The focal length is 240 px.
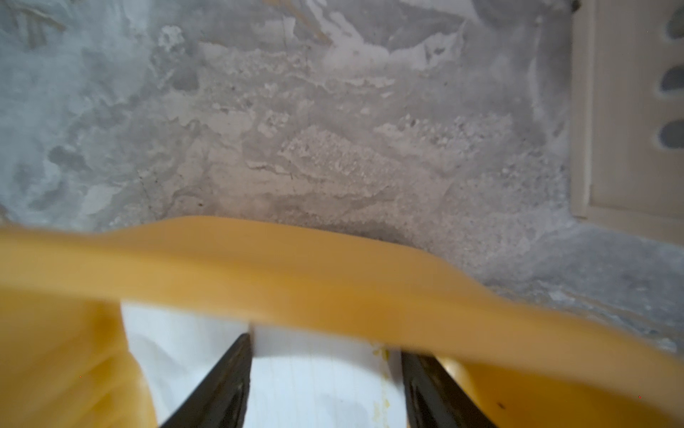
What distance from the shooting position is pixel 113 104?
0.293ft

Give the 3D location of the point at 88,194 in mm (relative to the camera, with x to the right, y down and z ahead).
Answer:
(-96, -6, 96)

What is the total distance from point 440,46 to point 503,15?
0.82 inches

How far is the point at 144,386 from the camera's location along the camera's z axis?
9.9 centimetres

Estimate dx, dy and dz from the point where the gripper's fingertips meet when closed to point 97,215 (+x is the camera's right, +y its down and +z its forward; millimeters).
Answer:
(-94, -49, 2)

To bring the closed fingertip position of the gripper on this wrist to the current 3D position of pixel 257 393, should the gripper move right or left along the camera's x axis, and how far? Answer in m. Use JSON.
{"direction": "left", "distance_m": 0.029}

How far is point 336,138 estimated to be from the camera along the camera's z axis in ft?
0.285

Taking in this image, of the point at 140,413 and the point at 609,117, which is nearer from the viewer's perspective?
the point at 609,117

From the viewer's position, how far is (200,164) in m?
0.091

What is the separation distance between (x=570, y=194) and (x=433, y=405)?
8.3 cm

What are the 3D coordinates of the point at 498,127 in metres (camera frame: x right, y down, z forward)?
(0.060, -0.027, 0.083)

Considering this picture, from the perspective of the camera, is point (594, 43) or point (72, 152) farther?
point (72, 152)

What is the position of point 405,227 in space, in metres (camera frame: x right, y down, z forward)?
(0.029, 0.006, 0.091)

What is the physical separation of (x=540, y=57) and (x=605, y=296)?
0.285ft

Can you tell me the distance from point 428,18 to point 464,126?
3.5cm

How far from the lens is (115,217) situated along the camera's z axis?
0.097 meters

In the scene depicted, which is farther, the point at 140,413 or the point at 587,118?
the point at 140,413

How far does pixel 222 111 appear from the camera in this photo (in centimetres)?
8.8

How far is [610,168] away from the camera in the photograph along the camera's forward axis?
7.3cm

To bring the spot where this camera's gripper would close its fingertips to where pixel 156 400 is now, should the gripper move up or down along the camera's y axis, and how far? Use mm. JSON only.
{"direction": "down", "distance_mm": 23}

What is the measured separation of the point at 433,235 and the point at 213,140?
89mm

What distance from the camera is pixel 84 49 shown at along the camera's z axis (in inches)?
3.40

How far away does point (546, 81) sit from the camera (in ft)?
0.263

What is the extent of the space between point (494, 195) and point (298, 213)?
0.239 feet

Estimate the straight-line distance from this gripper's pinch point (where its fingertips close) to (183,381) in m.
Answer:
0.060
